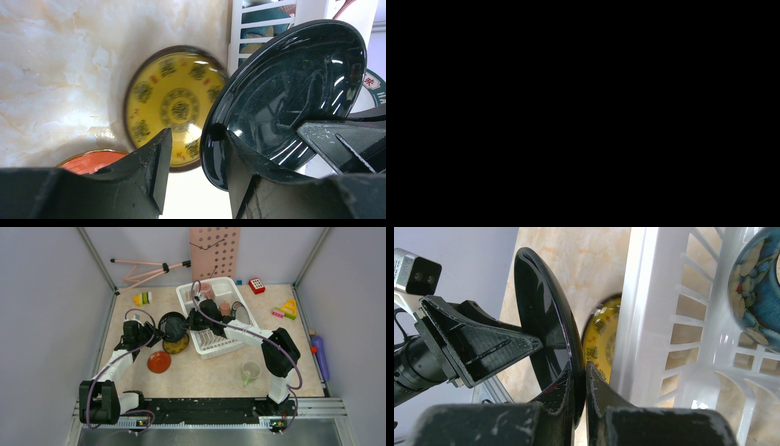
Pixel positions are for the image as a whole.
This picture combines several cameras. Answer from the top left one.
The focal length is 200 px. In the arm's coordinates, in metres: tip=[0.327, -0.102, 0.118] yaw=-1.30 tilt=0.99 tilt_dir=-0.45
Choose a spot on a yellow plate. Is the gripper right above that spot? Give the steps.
Yellow plate: pixel (168, 105)
Where the gripper would land: (196, 135)
Offset right in the picture ≈ 0.045 m (measured parallel to the ground, though from here the point appears left of the landing spot)
Offset up in the picture ≈ 0.006 m
Picture right, in the arm's axes = (cos(yaw), sin(yaw)) = (cos(-1.30), sin(-1.30)) = (0.267, -0.964)
Picture up, in the arm's axes = (-sin(yaw), cos(yaw)) = (0.964, 0.267)
Move = offset right · picture right + offset up · picture up = 0.045 · (0.267, -0.964) + 0.006 · (0.964, 0.267) = (0.018, -0.042) m
Target = tip + move = (0.327, -0.102) + (0.018, -0.042) = (0.345, -0.144) m
Distance to move = √(0.018² + (-0.042)²) = 0.046 m
Lined up (within 0.02 m)? 0.046 ≥ 0.02, so no
